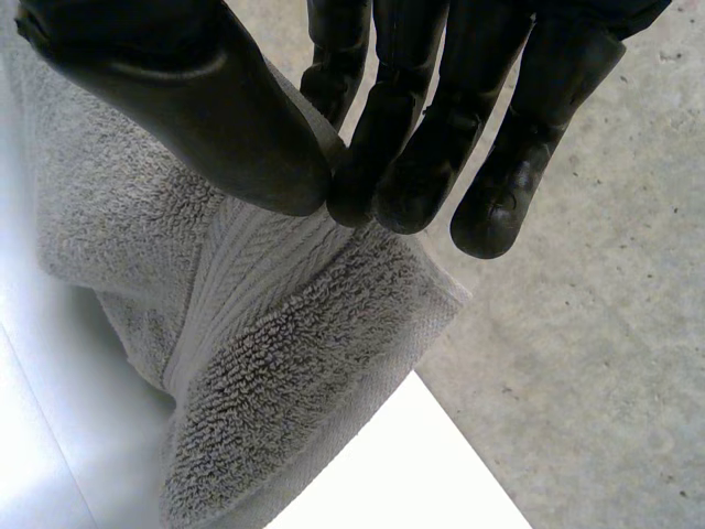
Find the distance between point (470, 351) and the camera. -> About 70.1 centimeters
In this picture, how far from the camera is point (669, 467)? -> About 58.2 centimeters
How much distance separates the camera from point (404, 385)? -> About 68.7 centimeters
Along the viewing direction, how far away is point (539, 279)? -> About 65.0 centimeters
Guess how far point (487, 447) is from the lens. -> About 69.6 centimeters
